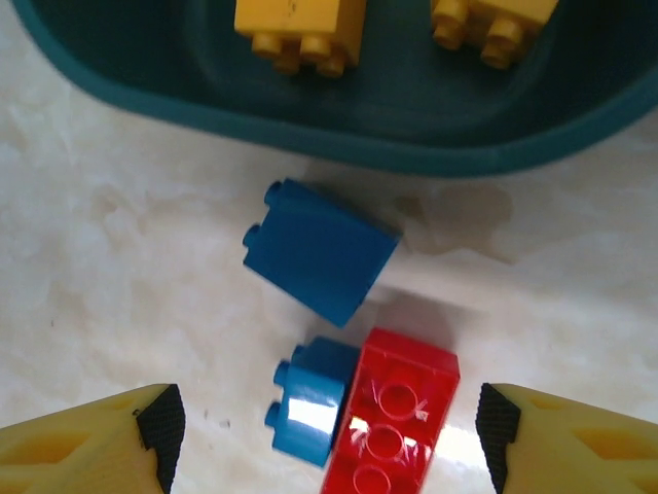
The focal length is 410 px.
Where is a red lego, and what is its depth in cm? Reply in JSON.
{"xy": [391, 428], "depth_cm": 13.2}
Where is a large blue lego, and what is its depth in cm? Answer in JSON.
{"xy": [321, 250], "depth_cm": 12.2}
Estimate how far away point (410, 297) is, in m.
0.15
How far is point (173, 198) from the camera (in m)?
0.17
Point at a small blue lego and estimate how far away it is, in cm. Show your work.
Position in the image: (313, 399)
Edges: (290, 454), (325, 338)
Span in pixels = √((325 - 290)² + (454 - 338)²) = 121 px
Actual span ≈ 4.1 cm
Depth = focal length · actual span / span in pixels = 410 · 4.1 / 121 = 13.9 cm
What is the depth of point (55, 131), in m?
0.18
